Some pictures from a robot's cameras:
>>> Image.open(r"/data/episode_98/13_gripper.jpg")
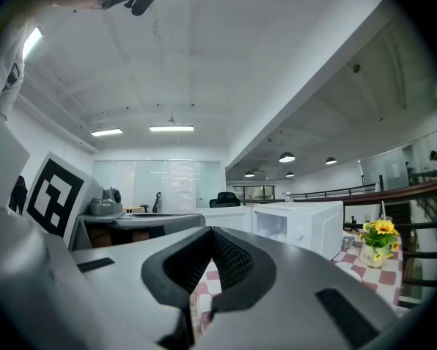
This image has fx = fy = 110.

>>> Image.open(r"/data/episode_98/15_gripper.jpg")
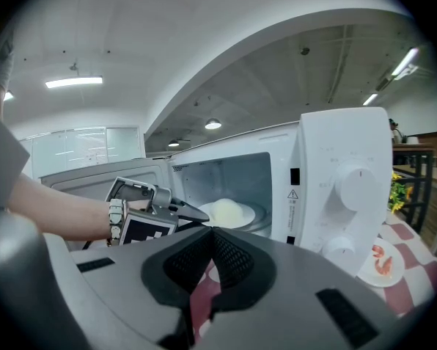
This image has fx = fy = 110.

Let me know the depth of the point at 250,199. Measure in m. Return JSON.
{"result_m": 0.46}

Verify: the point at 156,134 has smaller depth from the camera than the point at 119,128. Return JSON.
{"result": false}

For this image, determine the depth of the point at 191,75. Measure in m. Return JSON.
{"result_m": 1.17}

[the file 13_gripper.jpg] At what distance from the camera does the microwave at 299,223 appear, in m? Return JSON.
{"result_m": 0.31}

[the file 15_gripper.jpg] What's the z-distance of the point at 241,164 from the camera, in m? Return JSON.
{"result_m": 0.46}

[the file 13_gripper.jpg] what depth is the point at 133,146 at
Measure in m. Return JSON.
{"result_m": 3.49}

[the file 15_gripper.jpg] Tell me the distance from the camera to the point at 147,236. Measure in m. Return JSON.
{"result_m": 0.09}

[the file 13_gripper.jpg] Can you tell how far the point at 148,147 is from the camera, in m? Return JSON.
{"result_m": 3.58}

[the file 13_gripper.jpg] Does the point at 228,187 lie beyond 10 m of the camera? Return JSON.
{"result": false}

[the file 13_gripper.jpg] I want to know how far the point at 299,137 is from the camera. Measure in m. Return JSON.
{"result_m": 3.35}

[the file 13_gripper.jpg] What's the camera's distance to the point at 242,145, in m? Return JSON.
{"result_m": 2.57}

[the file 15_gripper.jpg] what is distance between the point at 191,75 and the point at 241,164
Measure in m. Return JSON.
{"result_m": 1.54}

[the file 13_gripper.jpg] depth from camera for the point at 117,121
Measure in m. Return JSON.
{"result_m": 2.85}

